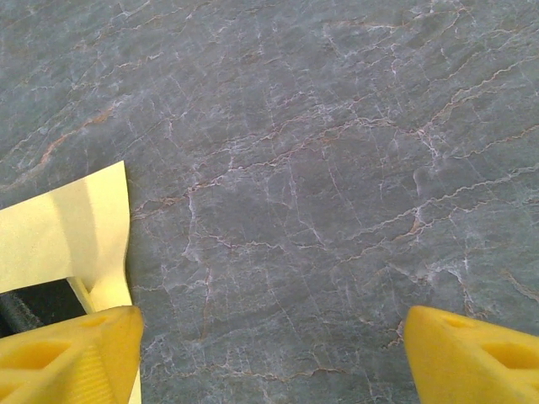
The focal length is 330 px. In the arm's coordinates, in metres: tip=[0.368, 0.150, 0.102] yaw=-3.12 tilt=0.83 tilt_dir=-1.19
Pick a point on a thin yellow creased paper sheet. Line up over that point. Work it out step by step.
Thin yellow creased paper sheet: pixel (68, 231)
Where the gripper would land: (334, 314)
Offset right in the picture ≈ -0.194 m
Offset up in the picture ≈ 0.056 m
Picture right, in the arm's axes = (cos(yaw), sin(yaw)) = (cos(-3.12), sin(-3.12)) = (-1.000, -0.022)
Picture up, in the arm's axes = (-sin(yaw), cos(yaw)) = (0.022, -1.000)
Move = offset right × picture right + offset up × picture up = -0.194 × (-1.000, -0.022) + 0.056 × (0.022, -1.000) = (0.195, -0.052) m
Goal = tip + move = (0.368, 0.150) + (0.195, -0.052) = (0.563, 0.098) m
Distance to move = √(0.195² + (-0.052)²) = 0.202 m
Already lined up (within 0.02 m)? 0.202 ≥ 0.02, so no
